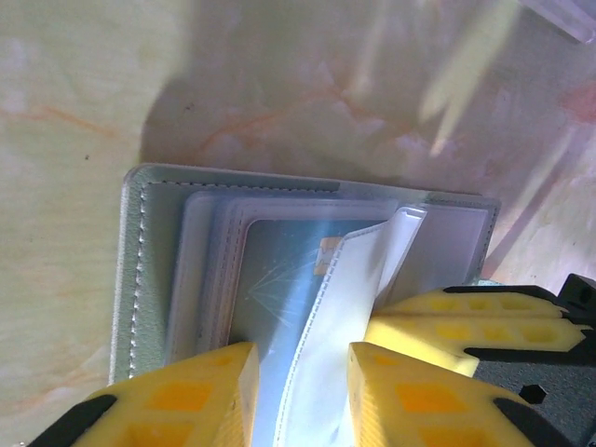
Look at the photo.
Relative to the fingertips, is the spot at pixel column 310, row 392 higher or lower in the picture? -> In the picture, the spot at pixel column 310, row 392 appears lower than the fingertips.
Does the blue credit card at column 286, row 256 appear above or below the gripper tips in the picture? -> The blue credit card at column 286, row 256 appears above the gripper tips in the picture.
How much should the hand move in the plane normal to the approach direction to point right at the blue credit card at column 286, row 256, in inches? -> The in-plane displacement from the gripper axis to the blue credit card at column 286, row 256 amounts to 0.2 inches to the left and 0.8 inches up.
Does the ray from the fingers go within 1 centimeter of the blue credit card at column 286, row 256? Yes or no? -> No
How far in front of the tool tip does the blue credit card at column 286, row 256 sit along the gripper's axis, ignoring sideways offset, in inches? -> The forward distance from the fingertips along the tool axis to the blue credit card at column 286, row 256 is 0.2 inches.
